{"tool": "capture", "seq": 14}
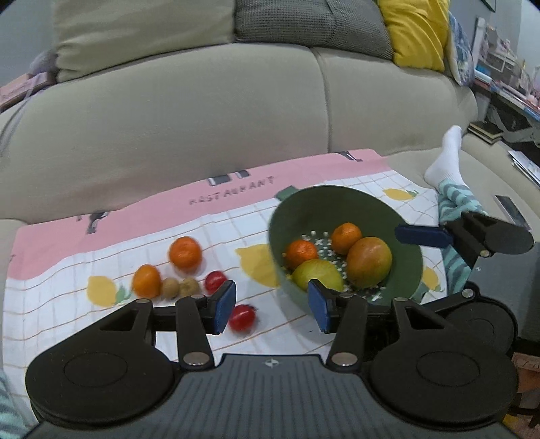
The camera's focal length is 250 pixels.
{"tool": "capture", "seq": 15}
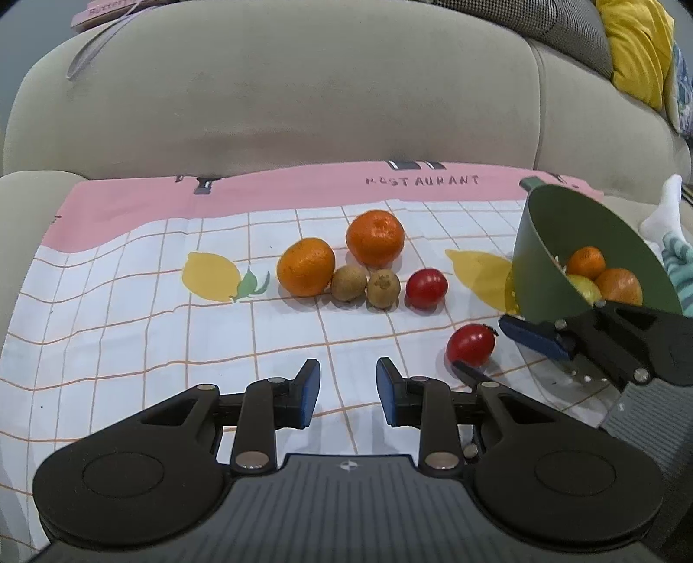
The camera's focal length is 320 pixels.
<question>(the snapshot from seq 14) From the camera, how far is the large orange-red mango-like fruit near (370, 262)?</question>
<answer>about 30.1 cm</answer>
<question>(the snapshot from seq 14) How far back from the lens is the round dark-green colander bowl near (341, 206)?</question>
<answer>about 36.2 cm</answer>
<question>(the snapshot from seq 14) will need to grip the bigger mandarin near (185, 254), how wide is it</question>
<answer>about 4.9 cm</answer>
